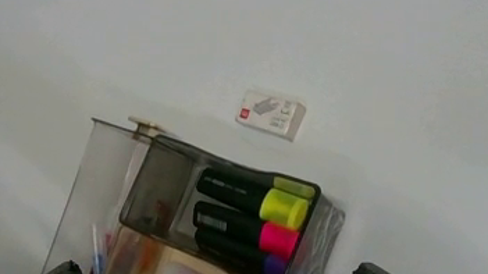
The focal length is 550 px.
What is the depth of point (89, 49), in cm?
62.1
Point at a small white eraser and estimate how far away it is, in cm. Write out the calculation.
Position in the image: (270, 113)
Opposite edges: (264, 131), (277, 95)
Size in the image = √((277 − 264)² + (131 − 95)²) = 38 px
Physical size ≈ 3.1 cm
Distance = focal length × physical size ÷ size in the image = 550 × 3.1 ÷ 38 = 44.9 cm
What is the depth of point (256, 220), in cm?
43.9
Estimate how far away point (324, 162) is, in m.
0.437
